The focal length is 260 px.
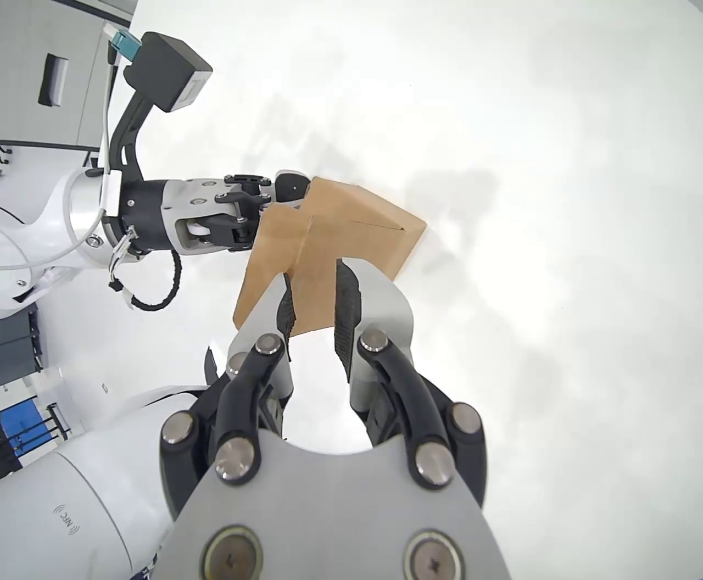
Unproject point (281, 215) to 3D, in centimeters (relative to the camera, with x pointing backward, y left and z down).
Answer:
(-13.5, 3.0, -3.4)

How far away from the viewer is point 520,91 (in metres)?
0.183

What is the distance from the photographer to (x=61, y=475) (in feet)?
1.001

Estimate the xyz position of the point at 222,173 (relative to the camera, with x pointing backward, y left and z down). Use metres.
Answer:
(-0.344, 0.155, -0.141)

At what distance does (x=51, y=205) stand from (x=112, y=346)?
266.6 cm

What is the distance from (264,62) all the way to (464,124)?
22.7 cm

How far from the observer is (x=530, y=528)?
0.830 ft

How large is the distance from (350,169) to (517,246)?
0.554ft

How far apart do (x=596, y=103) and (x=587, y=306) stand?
148mm

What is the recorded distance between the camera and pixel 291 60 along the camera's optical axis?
0.863 feet

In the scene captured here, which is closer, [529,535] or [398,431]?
[398,431]

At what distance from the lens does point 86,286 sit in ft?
6.860

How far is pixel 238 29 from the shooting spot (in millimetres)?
281

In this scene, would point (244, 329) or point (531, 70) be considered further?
point (531, 70)

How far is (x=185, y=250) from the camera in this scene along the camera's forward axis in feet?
0.655

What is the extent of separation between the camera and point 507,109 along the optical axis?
19.0cm

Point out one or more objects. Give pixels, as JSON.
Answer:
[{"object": "carton", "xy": [355, 218]}]

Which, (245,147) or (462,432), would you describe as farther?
(245,147)
